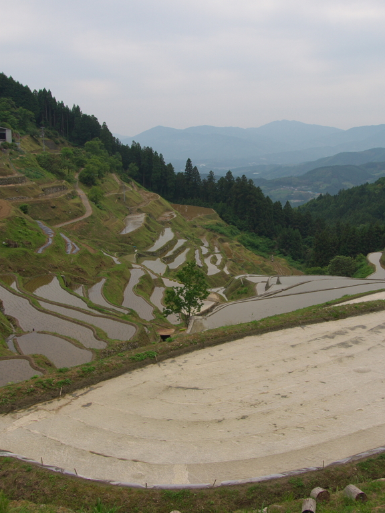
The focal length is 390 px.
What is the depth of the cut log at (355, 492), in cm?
596.1
